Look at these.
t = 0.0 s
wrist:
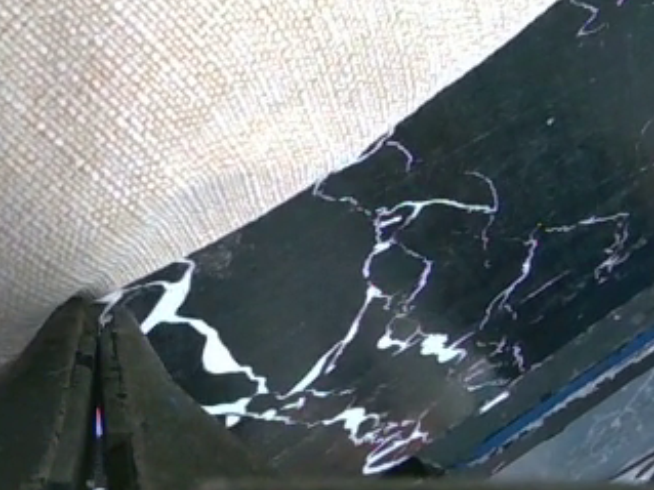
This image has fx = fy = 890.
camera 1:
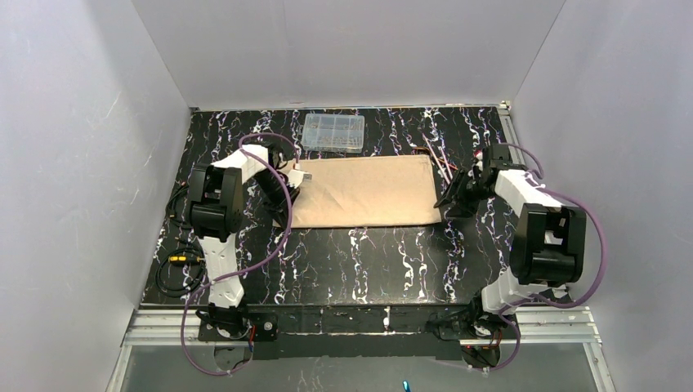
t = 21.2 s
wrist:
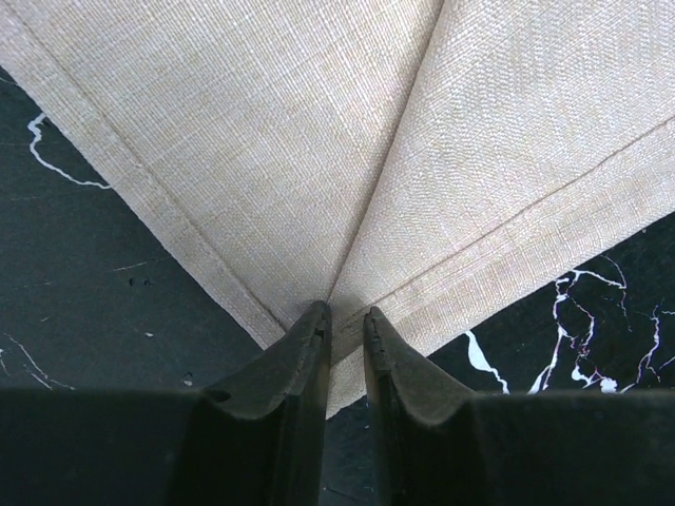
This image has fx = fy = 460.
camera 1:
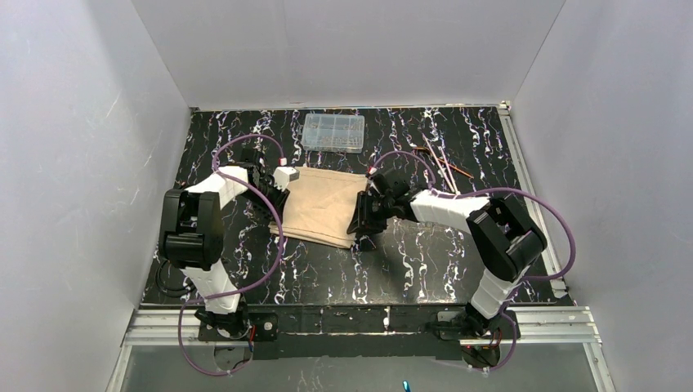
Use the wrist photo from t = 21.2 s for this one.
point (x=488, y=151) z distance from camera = 0.135 metres
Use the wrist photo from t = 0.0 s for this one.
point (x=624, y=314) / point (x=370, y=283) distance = 0.176 metres
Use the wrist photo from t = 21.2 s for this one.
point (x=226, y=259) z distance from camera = 0.134 metres
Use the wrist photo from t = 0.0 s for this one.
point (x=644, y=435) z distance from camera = 0.654 metres
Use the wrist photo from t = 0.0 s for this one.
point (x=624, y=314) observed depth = 0.352 metres
